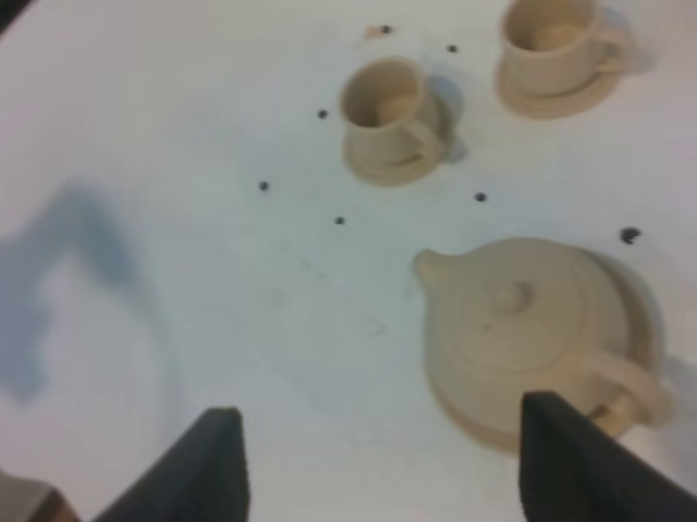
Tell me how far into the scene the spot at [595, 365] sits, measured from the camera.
27.5cm, roughly.
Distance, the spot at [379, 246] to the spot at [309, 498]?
14.9cm
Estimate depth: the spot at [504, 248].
I'd say 30.8cm.
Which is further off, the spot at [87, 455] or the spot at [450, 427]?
My answer is the spot at [87, 455].
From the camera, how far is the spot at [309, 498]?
I'd estimate 35.3cm.
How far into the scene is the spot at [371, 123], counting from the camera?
It's about 42.4cm away.
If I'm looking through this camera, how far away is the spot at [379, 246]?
It's 40.2cm away.
